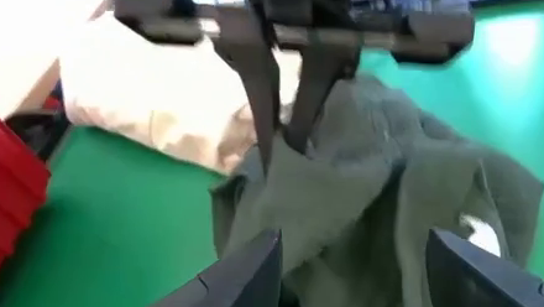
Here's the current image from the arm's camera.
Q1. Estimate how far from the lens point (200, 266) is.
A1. 34.9 centimeters

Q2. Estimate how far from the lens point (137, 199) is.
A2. 43.0 centimeters

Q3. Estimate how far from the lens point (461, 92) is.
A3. 43.1 centimeters

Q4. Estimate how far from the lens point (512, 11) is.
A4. 51.7 centimeters

